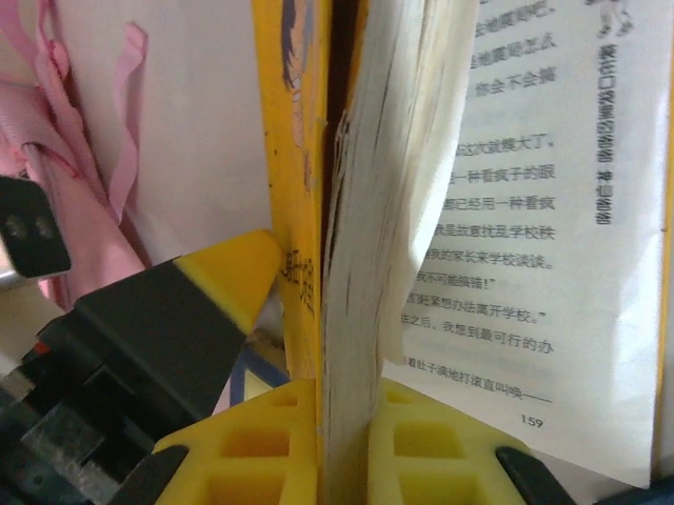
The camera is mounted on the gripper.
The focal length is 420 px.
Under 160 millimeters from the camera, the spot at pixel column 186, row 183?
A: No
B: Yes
A

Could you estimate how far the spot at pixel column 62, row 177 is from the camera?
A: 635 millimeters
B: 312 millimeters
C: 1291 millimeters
B

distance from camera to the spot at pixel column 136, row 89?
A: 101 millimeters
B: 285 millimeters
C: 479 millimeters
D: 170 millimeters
B

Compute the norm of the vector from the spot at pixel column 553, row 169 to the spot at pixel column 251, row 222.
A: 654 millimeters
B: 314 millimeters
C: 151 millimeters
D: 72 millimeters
C

